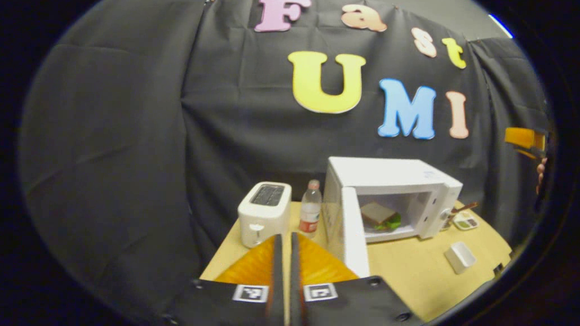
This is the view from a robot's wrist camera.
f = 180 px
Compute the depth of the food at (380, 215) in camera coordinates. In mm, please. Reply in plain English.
The camera is 586 millimetres from the food at (380, 215).
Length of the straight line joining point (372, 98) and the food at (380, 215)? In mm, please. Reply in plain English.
580 millimetres or so.
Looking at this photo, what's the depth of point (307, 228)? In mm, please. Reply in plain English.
The depth is 567 millimetres.
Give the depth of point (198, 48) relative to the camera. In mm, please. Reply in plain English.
Looks like 622 millimetres.
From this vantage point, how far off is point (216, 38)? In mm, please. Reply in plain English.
Looks like 620 millimetres.
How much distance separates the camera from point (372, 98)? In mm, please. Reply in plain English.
Point (372, 98) sits about 728 millimetres away.
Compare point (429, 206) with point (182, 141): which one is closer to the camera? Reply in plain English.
Point (429, 206).
